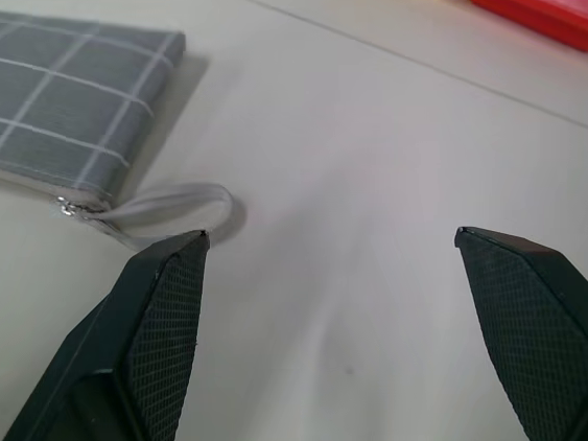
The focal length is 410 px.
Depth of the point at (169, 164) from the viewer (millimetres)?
215 millimetres or so.
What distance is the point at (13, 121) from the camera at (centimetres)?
Close to 21.6 centimetres.
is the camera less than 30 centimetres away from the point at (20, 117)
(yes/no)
yes
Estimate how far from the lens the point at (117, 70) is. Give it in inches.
Somewhere near 9.5 inches.
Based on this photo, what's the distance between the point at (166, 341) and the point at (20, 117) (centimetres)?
Around 20.7 centimetres, point to point.
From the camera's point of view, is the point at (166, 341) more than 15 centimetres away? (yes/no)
no
